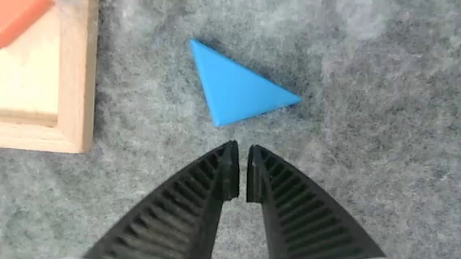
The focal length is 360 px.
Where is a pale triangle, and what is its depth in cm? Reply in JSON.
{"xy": [238, 92], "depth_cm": 13.6}
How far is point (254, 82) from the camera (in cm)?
13.7
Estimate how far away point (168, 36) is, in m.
0.141
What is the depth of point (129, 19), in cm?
13.9
